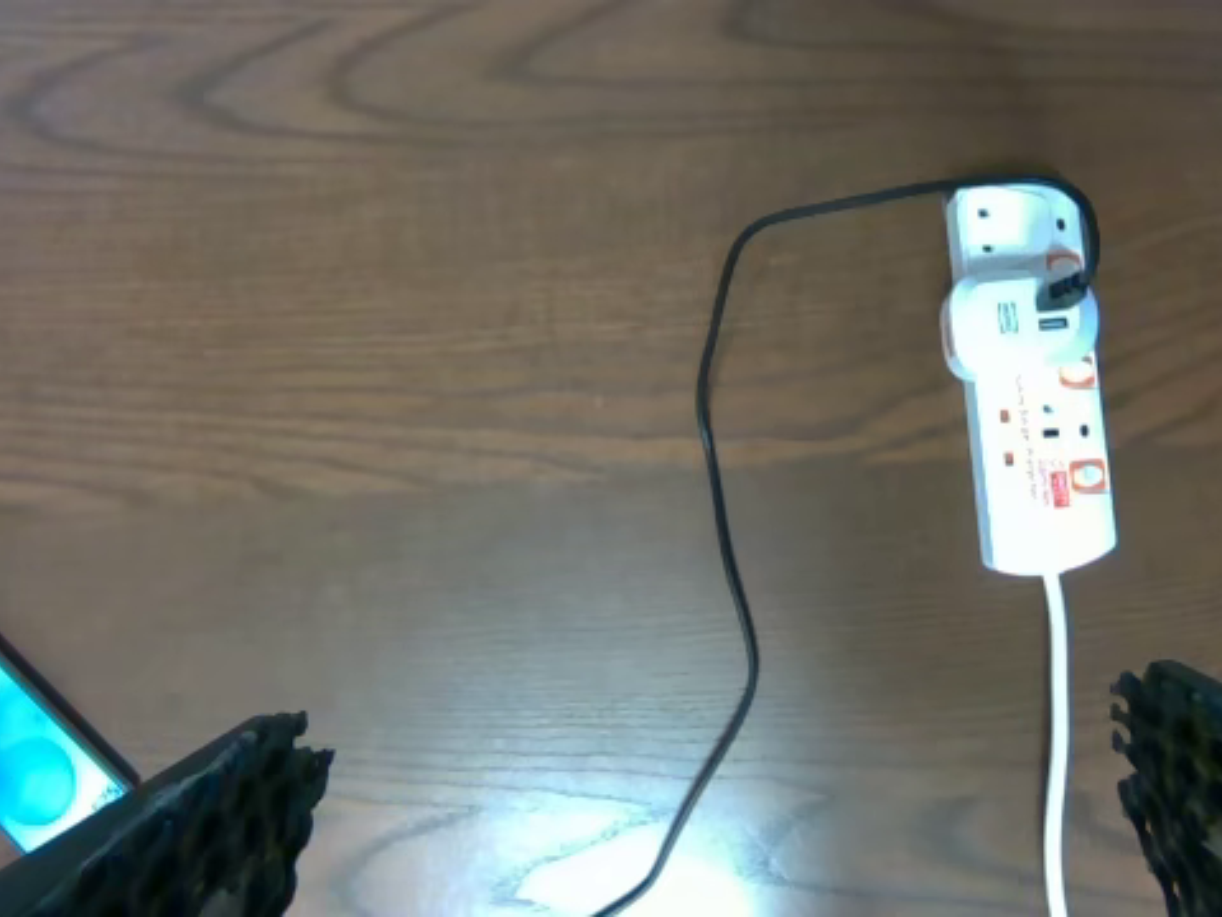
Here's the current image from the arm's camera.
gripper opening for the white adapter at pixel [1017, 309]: 2.7 inches.
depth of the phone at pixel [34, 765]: 18.6 inches.
